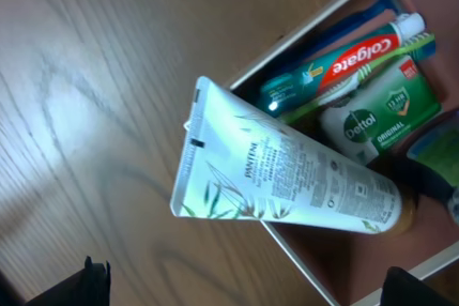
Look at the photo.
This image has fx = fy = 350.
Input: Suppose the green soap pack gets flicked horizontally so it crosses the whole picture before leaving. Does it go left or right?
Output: Left
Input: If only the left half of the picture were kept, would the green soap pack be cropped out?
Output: Yes
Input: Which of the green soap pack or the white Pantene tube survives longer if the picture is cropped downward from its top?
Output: The white Pantene tube
